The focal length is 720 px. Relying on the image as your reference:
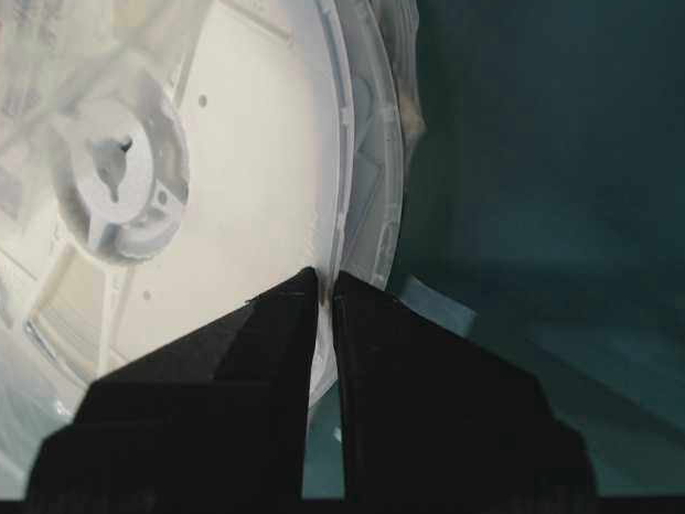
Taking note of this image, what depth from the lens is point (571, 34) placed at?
0.455ft

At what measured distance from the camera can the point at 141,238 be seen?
0.680 ft

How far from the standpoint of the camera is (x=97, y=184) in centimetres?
21.2

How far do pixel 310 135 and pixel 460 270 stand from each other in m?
0.050

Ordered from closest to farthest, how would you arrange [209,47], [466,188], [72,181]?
1. [466,188]
2. [209,47]
3. [72,181]

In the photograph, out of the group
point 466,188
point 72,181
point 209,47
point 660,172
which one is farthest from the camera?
point 72,181

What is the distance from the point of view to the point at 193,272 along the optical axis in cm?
19.7

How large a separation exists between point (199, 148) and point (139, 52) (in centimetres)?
3.2

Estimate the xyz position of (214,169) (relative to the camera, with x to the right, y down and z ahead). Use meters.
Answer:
(-0.034, -0.023, 0.190)

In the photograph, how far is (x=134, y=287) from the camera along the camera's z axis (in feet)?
0.691

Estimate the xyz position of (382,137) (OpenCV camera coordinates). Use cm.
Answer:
(0.9, -2.8, 16.7)

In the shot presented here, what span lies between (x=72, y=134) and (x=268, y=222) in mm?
74

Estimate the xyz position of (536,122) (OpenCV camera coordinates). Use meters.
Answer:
(0.039, -0.027, 0.145)

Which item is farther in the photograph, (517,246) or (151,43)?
(151,43)

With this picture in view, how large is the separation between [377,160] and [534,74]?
0.041m

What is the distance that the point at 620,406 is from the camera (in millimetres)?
147

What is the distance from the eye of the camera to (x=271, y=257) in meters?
0.186

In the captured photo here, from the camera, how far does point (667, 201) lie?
0.443 ft

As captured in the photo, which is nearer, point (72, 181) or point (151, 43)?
point (151, 43)

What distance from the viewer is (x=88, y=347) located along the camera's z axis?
0.226 m

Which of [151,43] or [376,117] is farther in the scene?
[151,43]

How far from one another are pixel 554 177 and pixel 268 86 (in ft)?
0.247
